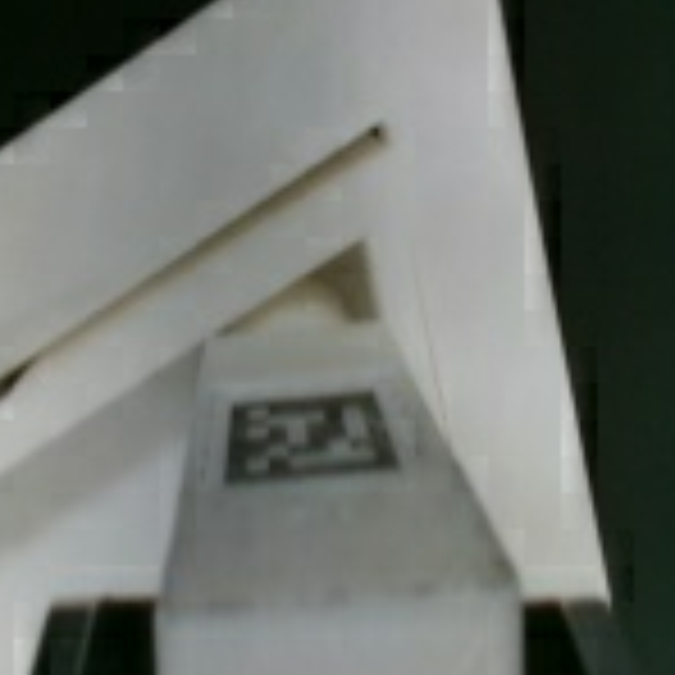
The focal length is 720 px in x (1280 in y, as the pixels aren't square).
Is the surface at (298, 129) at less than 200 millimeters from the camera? Yes.
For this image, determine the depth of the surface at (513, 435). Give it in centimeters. Around 12.4 centimeters.
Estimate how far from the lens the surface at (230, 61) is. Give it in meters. Around 0.114 meters.
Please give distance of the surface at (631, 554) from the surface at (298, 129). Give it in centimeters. Around 9.1 centimeters.
